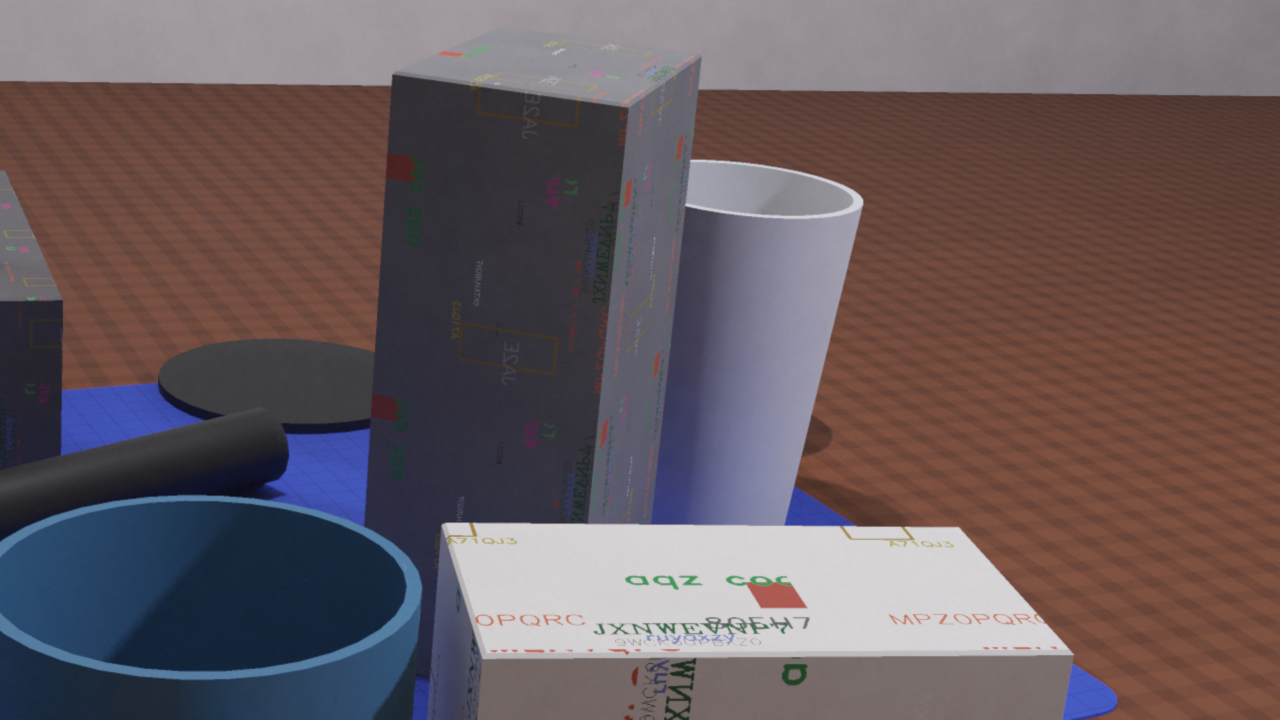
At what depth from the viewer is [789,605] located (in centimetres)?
41.4

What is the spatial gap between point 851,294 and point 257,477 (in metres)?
0.396

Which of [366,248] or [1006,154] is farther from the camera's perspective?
[1006,154]

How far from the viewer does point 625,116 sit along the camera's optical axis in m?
0.487

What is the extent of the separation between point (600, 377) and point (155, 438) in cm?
18.1

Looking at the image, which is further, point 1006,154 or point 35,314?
point 1006,154

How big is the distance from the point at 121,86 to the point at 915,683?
971 mm

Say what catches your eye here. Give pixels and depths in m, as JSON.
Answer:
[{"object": "coaster", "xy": [275, 383], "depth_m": 0.745}]

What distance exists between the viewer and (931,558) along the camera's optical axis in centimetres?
44.6

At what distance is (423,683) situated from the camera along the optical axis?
0.540m

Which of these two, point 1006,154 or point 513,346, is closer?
point 513,346

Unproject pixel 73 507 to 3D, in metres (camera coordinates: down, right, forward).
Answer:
(0.043, -0.166, 0.590)

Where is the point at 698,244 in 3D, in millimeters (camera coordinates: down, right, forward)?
(-35, 18, 613)

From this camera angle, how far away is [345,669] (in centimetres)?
37.1

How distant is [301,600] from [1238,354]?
0.607 m

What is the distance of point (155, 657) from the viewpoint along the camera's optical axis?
44.2cm

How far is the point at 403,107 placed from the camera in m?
0.499

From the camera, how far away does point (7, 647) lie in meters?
0.366
